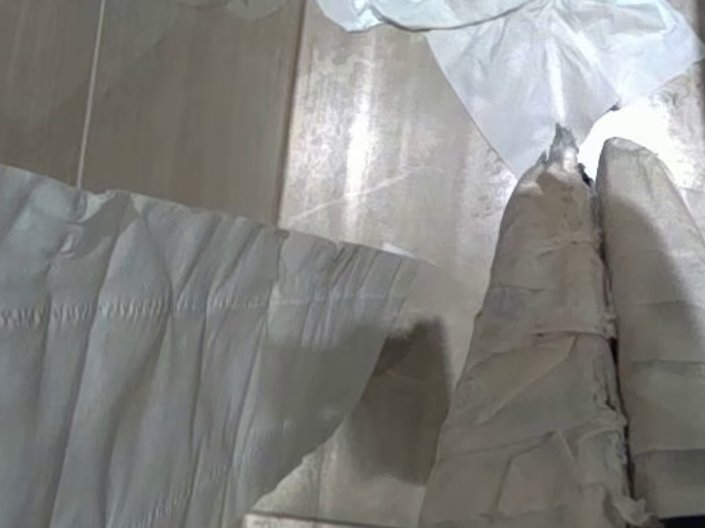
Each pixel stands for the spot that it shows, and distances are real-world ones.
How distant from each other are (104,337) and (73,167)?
7.95 inches

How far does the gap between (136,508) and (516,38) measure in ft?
1.559

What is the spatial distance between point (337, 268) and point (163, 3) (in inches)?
6.21

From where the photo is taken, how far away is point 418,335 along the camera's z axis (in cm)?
62.8

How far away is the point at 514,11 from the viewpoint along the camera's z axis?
0.613 meters

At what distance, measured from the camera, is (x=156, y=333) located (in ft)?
0.710

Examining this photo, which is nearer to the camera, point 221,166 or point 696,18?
point 221,166

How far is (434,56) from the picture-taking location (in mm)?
630

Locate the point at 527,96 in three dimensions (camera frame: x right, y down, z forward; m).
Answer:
(0.123, -0.119, 0.615)

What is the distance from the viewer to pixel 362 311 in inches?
18.15

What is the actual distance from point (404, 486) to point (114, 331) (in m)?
0.466

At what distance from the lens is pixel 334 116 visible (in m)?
0.642

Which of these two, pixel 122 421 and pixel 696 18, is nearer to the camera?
pixel 122 421

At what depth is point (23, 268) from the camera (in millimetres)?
156

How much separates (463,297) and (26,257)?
1.597ft

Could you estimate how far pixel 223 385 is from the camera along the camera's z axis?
271mm

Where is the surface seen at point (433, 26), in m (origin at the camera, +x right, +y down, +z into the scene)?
(0.057, -0.170, 0.627)

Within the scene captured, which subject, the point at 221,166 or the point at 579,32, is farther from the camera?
the point at 579,32

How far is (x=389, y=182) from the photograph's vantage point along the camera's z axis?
635 millimetres

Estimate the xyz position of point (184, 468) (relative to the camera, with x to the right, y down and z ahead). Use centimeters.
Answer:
(-4.4, 5.5, 25.2)

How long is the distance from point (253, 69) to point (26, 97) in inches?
9.43

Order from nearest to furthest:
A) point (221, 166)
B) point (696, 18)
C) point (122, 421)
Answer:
point (122, 421) → point (221, 166) → point (696, 18)

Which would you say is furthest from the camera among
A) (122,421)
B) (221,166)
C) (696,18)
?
(696,18)
